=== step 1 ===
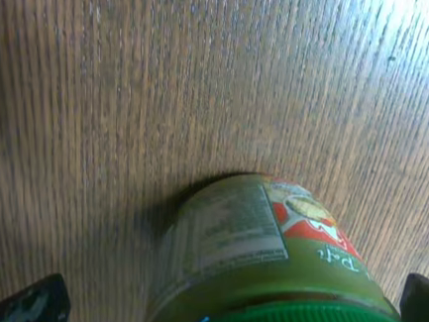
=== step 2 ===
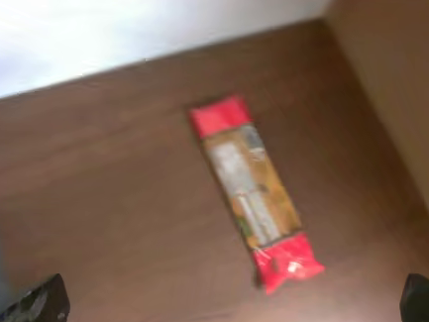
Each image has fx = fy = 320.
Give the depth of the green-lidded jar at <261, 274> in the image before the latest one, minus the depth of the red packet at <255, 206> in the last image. -0.396 metres
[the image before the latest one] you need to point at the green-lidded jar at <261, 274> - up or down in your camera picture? Up
